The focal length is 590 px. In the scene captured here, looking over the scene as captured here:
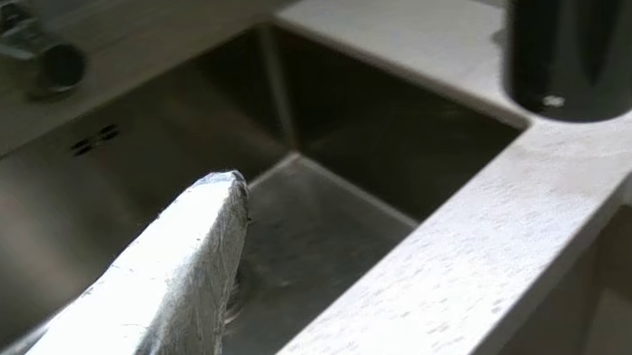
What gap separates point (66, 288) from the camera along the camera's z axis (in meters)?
0.64

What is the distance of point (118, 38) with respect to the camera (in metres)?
0.69

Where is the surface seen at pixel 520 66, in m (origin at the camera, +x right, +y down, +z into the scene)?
(0.175, -0.095, 0.488)

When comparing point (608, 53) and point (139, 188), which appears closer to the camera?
point (608, 53)

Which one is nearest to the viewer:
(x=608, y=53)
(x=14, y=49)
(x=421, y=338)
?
(x=421, y=338)

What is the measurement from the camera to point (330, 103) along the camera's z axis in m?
0.70

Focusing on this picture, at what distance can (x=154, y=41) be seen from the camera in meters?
0.69

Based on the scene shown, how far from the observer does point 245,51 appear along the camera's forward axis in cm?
69.1

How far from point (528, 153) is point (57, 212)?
1.457 ft

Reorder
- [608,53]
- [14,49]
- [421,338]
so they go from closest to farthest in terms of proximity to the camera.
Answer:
[421,338]
[608,53]
[14,49]

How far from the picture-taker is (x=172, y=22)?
2.332 ft

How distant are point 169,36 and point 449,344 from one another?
1.642 ft

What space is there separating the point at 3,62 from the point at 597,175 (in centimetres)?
56.6

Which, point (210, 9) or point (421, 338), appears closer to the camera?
point (421, 338)

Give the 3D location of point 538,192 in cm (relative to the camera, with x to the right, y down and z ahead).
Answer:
(17.2, 1.2, 43.2)

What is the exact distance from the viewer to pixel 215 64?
0.68m

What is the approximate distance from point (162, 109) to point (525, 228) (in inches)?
15.95

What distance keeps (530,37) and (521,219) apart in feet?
0.50

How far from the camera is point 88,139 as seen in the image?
611 millimetres

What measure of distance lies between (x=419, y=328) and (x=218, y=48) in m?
0.43

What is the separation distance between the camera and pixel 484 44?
60.3 cm

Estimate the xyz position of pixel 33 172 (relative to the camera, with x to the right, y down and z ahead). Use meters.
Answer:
(-0.252, -0.002, 0.587)

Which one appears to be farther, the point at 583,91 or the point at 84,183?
the point at 84,183
